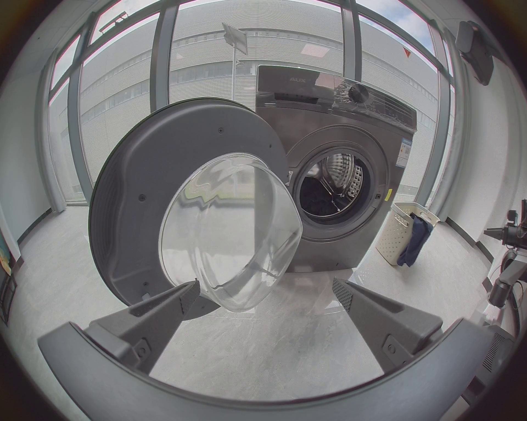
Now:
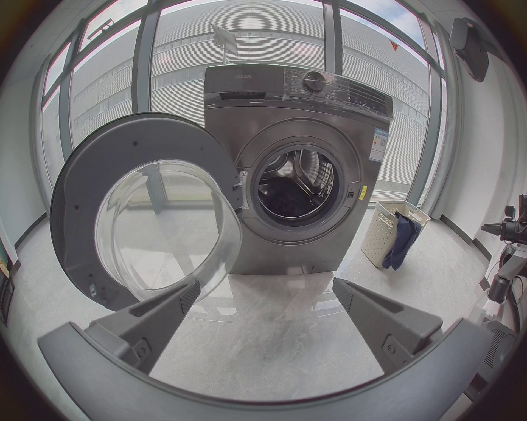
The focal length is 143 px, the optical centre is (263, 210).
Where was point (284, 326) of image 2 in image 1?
[314, 320]
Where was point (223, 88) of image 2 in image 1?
[278, 89]
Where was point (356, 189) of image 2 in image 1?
[383, 191]
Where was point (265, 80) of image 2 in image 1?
[318, 87]
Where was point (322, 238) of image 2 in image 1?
[350, 236]
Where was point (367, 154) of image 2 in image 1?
[394, 161]
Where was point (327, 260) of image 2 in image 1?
[349, 257]
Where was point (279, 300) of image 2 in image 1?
[307, 296]
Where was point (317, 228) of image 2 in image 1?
[346, 226]
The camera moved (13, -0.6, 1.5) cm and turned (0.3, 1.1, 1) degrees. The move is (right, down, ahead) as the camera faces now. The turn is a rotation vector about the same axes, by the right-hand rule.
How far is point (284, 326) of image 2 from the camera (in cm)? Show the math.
Same point in image 1: (314, 320)
Lens distortion: too large to triangulate
Estimated depth ≈ 47.6 cm
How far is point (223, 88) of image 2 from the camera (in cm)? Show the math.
Same point in image 1: (278, 89)
Lens distortion: too large to triangulate
Estimated depth ≈ 28.6 cm
